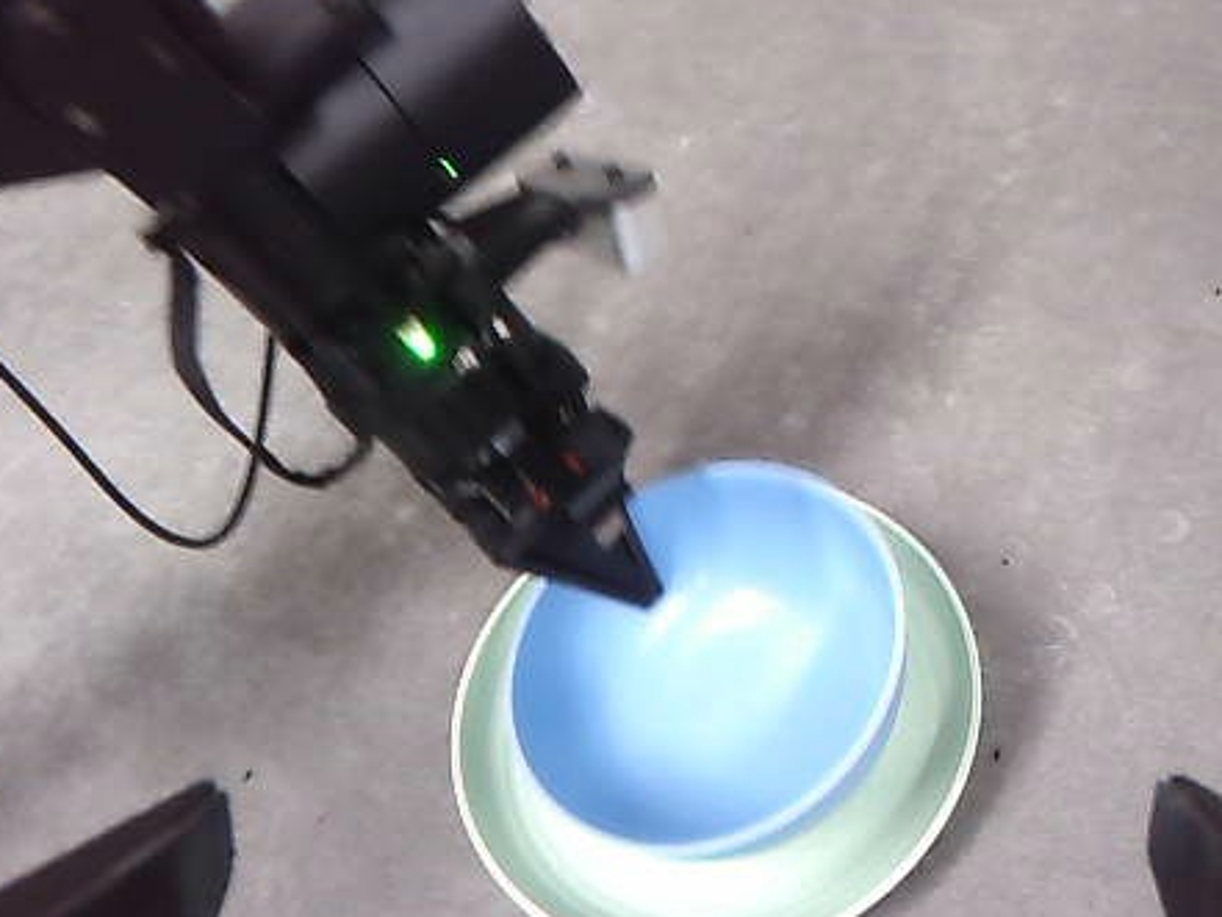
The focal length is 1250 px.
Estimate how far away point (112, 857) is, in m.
0.104
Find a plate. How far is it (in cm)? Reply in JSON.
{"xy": [932, 774], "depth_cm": 44.2}
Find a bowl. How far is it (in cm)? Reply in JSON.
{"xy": [707, 646], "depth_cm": 47.2}
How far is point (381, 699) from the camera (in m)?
0.521
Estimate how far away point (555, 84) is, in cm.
33.7
